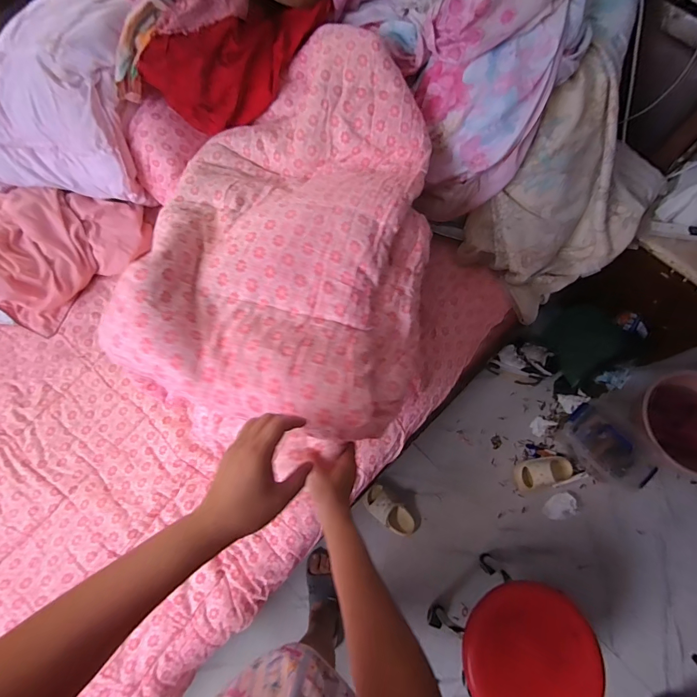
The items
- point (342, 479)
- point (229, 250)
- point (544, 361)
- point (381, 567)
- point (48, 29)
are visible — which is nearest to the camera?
point (342, 479)

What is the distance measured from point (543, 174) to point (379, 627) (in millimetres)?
987

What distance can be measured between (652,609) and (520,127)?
5.306 feet

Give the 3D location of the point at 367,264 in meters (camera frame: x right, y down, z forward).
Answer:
(0.033, -0.140, 0.645)

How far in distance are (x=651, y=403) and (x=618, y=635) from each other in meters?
0.819

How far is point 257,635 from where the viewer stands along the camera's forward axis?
110.6cm

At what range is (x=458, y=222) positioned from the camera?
3.396ft

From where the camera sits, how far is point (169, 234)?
0.668m

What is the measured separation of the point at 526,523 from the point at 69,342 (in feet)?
5.019

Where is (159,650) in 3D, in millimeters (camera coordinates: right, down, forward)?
(-385, 613, 782)

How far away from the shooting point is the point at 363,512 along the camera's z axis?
1.310 meters

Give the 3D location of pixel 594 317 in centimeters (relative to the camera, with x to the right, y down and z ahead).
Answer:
(91.0, -11.6, 142.2)

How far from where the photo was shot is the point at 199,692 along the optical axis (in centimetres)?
99.2

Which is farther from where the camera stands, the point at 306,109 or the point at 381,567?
the point at 381,567

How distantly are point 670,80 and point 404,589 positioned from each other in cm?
171.0

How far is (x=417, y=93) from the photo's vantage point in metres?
0.899

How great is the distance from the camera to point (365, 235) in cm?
65.1

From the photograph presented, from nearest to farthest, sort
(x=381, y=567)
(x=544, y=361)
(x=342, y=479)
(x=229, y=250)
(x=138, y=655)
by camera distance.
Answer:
(x=342, y=479)
(x=229, y=250)
(x=138, y=655)
(x=381, y=567)
(x=544, y=361)

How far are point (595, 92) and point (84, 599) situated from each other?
1266 mm

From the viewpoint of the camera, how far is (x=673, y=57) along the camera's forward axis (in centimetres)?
104.9

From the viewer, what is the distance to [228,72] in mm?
855

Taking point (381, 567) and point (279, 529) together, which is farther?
point (381, 567)

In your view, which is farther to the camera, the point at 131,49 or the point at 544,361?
the point at 544,361
